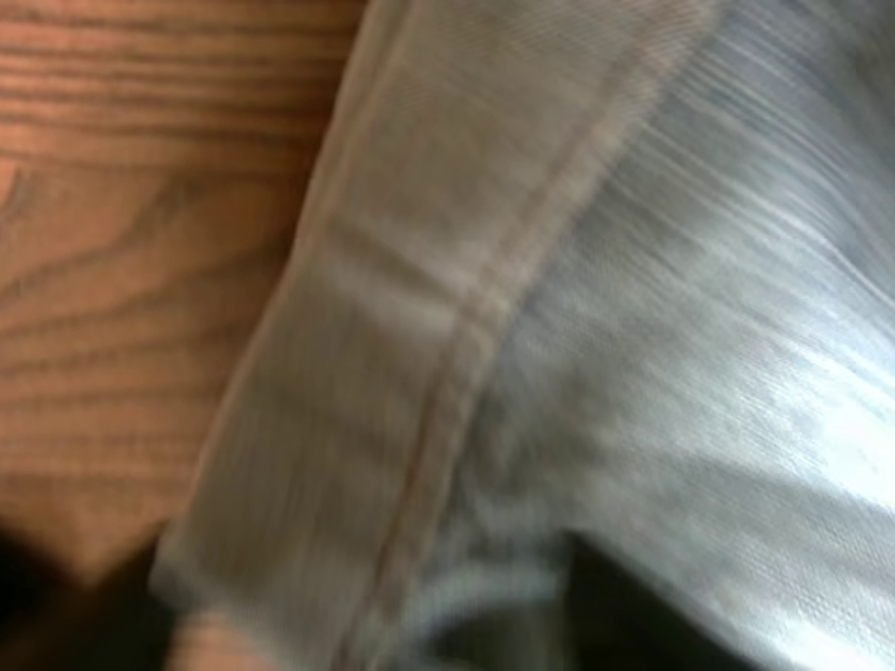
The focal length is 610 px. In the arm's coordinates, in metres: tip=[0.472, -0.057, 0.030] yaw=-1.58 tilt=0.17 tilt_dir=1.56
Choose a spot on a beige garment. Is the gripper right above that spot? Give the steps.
Beige garment: pixel (500, 92)
Where the gripper would land: (403, 431)
Error right in the image ≈ 0.013 m
Error up in the image ≈ 0.065 m
Image right, in the arm's axes = (cos(yaw), sin(yaw)) = (cos(-1.58), sin(-1.58)) = (-0.009, -1.000)
Image up, in the arm's axes = (-sin(yaw), cos(yaw)) = (1.000, -0.009)
Move = error right × image right + error up × image up = 0.013 × (-0.009, -1.000) + 0.065 × (1.000, -0.009) = (0.065, -0.014) m
New position = tip + move = (0.472, -0.057) + (0.065, -0.014) = (0.537, -0.071) m
Distance to move = √(0.065² + (-0.014)²) = 0.066 m
Lined up (within 0.02 m)? 0.066 ≥ 0.02, so no
